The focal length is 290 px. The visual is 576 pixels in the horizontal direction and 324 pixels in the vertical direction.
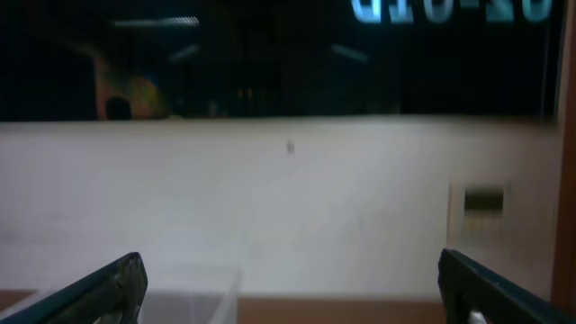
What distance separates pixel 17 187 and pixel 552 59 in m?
1.214

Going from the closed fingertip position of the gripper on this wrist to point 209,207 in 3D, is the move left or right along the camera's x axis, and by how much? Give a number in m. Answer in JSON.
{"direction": "left", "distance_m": 0.166}

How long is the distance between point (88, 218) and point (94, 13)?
460 mm

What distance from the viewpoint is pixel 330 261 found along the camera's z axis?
636 mm

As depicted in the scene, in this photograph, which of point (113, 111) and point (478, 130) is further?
point (113, 111)

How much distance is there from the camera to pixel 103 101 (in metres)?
0.653

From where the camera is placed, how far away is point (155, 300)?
1.656ft

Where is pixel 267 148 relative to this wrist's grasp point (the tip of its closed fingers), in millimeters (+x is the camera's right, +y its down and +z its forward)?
(-37, -60, 531)

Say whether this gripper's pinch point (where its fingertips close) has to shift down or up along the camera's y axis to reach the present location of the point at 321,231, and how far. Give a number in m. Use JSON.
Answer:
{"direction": "down", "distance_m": 0.119}

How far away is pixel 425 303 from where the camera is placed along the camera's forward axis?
2.017 ft

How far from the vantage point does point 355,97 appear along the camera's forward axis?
0.638 meters

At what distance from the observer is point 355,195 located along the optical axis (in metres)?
0.624

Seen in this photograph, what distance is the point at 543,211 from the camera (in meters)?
0.608

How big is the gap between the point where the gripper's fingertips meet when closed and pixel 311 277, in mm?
592

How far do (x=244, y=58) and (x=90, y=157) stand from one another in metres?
0.404

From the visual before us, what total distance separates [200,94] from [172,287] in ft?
1.294

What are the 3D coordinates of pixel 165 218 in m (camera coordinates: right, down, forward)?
(-0.266, 0.127, 0.644)

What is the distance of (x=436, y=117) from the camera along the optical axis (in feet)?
2.102

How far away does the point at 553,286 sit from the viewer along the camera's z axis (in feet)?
2.024

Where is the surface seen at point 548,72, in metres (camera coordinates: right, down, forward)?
(0.572, -0.192, 0.629)

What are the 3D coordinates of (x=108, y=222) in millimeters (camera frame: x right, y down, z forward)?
(-397, 139, 650)

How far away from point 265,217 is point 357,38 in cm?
43.9

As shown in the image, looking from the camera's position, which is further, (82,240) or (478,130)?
(82,240)

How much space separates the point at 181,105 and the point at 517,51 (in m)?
0.747
